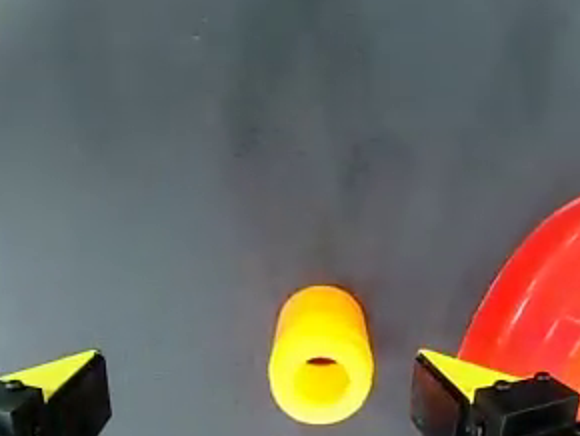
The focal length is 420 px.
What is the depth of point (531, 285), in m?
0.12
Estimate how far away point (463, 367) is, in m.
0.09
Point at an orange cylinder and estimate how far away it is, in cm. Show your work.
Location: (323, 359)
Opposite edges: (271, 355), (371, 355)
Size in the image = 371 - 271 = 100 px
Physical size ≈ 2.4 cm
Depth = focal length · physical size / size in the image = 420 · 2.4 / 100 = 10.1 cm
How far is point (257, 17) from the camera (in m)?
0.15
